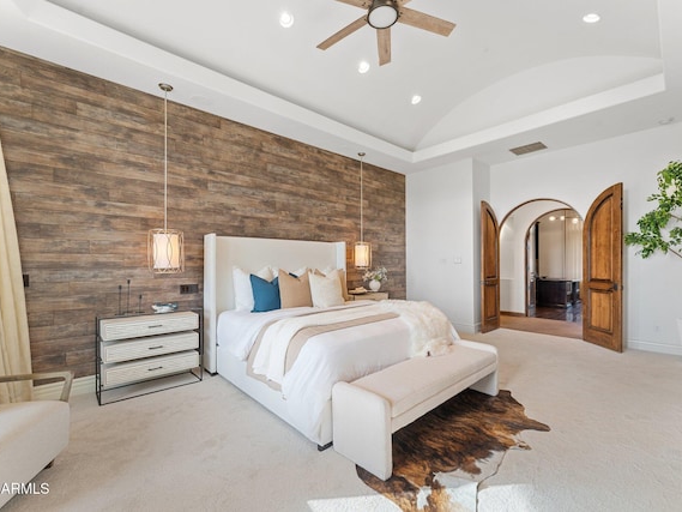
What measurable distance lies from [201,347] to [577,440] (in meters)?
3.74

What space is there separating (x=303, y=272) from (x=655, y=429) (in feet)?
11.9

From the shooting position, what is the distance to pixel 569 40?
3.73m

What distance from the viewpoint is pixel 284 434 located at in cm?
249

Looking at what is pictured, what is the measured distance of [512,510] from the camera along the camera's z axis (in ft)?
5.59

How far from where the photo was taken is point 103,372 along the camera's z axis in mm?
3016

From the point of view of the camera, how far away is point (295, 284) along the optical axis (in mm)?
3945

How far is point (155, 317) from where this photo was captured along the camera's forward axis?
328 centimetres

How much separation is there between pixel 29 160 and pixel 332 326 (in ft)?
10.3

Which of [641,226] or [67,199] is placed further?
[641,226]

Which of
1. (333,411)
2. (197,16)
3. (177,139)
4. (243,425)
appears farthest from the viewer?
(177,139)

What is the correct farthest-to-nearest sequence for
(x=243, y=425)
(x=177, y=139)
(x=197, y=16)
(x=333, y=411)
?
(x=177, y=139), (x=197, y=16), (x=243, y=425), (x=333, y=411)

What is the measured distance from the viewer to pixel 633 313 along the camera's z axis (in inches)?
185

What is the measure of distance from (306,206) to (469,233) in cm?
292

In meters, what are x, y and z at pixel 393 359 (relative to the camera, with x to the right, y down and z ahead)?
(0.45, 0.88, 2.79)

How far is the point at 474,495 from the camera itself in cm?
180

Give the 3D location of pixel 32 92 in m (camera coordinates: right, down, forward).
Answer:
(-2.82, -1.50, 3.06)

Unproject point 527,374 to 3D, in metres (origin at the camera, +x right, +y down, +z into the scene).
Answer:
(2.09, 1.32, 3.63)

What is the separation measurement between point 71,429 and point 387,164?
5569mm

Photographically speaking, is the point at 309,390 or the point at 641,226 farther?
the point at 641,226

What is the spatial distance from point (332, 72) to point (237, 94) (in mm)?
1199

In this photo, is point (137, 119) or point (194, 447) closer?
point (194, 447)

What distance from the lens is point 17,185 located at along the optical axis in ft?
9.74
